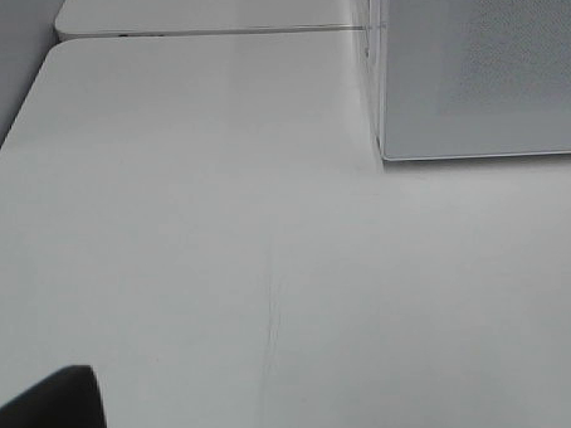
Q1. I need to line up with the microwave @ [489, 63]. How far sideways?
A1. right 11.0cm

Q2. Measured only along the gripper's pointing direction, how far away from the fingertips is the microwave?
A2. 40.6cm

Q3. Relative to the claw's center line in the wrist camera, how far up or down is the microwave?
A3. up 3.3cm

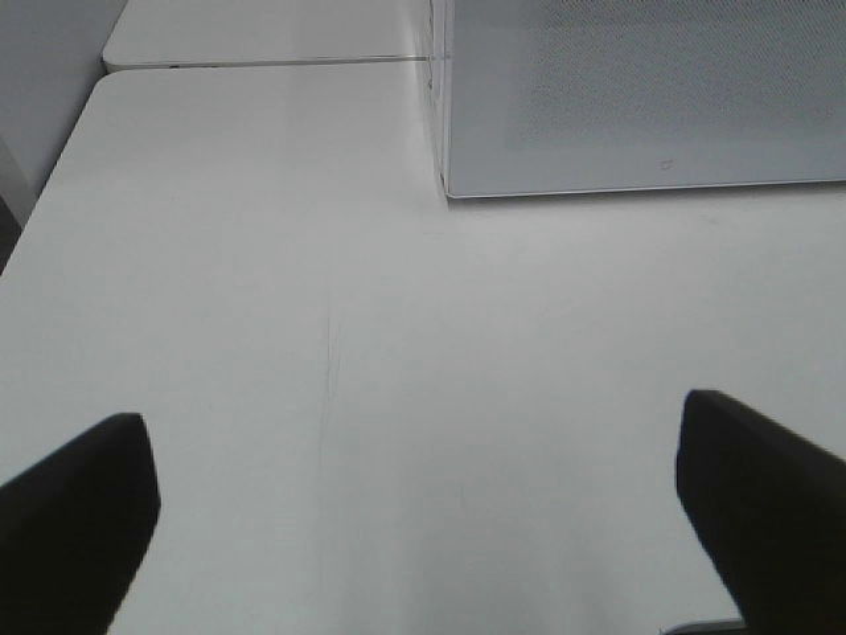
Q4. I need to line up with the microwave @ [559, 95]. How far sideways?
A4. right 11.0cm

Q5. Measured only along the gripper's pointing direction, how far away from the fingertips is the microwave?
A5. 40.7cm

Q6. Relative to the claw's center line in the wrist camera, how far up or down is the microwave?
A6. up 3.3cm

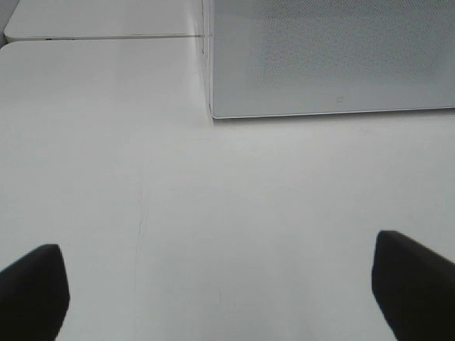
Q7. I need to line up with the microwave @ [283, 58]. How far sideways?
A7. right 8.2cm

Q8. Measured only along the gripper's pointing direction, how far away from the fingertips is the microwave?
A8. 39.5cm

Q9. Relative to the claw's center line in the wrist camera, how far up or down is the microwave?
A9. up 3.2cm

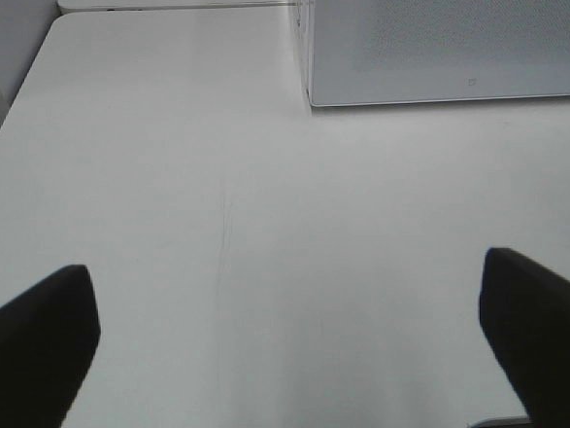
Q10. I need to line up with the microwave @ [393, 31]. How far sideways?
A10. right 11.0cm

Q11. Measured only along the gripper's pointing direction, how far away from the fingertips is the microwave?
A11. 40.7cm

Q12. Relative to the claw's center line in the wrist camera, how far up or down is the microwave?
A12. up 3.3cm

